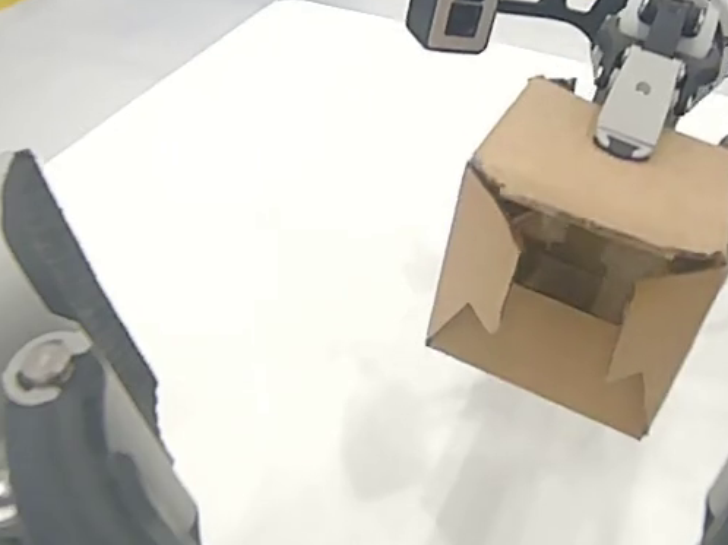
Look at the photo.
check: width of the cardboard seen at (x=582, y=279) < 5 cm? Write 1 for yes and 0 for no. 0
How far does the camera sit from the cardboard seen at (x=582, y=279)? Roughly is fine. 24 cm
